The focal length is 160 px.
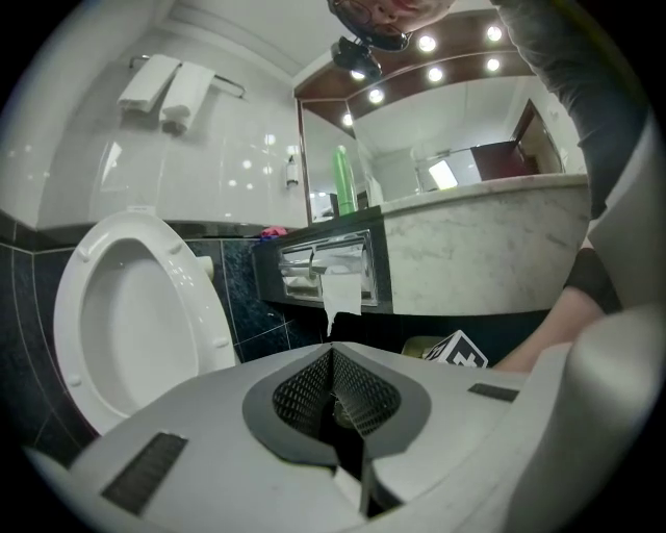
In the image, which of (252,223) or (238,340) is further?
(252,223)

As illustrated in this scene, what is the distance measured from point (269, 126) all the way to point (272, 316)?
3.284ft

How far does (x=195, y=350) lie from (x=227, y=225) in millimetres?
469

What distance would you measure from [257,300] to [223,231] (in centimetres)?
30.2

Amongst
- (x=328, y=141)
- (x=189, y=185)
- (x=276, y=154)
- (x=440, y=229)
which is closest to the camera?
(x=440, y=229)

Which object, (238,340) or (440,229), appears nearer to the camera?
(440,229)

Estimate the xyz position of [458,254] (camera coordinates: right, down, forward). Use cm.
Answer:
(22.0, -1.5, 22.3)

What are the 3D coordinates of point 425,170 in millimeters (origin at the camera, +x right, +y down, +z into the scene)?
(937, -908, 1261)

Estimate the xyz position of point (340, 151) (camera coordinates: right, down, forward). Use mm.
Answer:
(32, -297, 366)

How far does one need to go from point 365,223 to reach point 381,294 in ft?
0.494

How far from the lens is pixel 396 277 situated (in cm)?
29.1

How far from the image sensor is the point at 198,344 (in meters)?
0.208

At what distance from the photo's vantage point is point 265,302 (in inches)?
25.01

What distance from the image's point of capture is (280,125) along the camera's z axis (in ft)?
2.428

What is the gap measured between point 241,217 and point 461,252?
700 millimetres

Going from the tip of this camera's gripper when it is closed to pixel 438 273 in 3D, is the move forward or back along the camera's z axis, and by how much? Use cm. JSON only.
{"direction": "forward", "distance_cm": 13.5}

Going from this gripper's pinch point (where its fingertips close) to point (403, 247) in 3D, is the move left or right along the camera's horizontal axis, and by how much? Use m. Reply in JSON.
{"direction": "right", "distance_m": 0.132}

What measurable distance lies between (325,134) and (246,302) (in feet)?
4.115

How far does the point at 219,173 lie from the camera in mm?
496

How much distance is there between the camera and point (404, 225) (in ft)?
0.894

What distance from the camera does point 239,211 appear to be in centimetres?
57.1

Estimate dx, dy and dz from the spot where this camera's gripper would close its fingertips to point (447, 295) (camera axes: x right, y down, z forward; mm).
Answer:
(203, 3, 127)

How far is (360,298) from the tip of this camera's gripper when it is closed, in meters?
0.206

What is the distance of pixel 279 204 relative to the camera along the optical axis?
2.388 ft

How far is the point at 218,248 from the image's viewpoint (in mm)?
498

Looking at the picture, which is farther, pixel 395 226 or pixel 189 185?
pixel 189 185

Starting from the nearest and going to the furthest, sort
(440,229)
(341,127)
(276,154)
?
(440,229) → (276,154) → (341,127)
